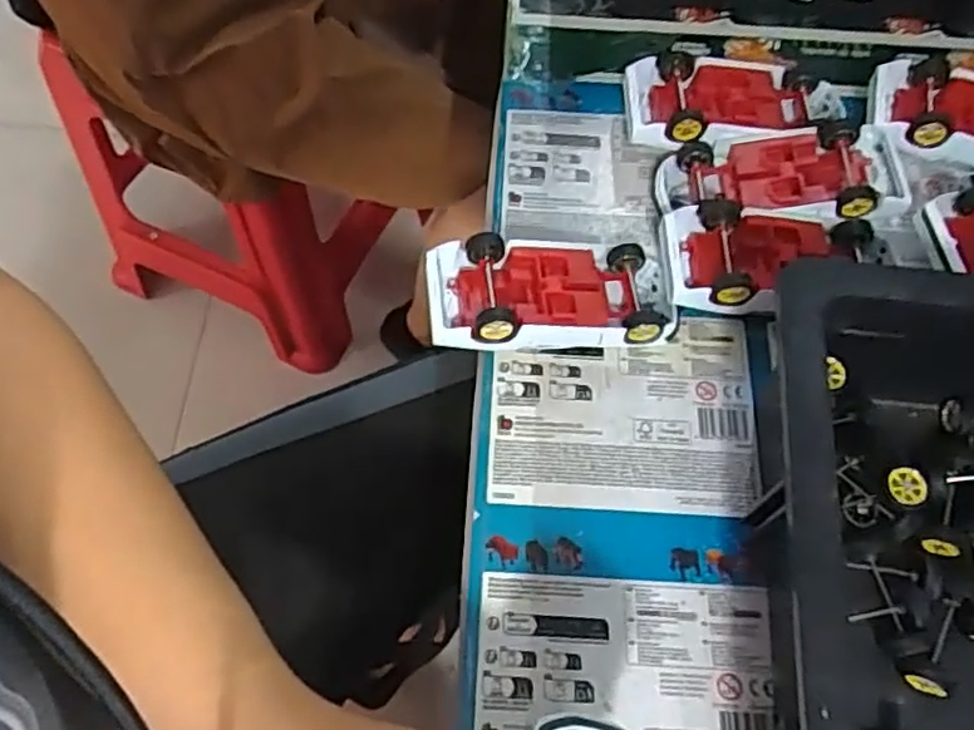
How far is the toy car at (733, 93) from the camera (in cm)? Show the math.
Opposite edges: (626, 121), (835, 88)
True size ≈ 12.6 cm
Size in pixels = √((835 − 626)² + (121 − 88)²) = 212 px
Focal length ≈ 760 px
Depth = focal length × true size ÷ size in pixels = 760 × 12.6 ÷ 212 = 45.2 cm
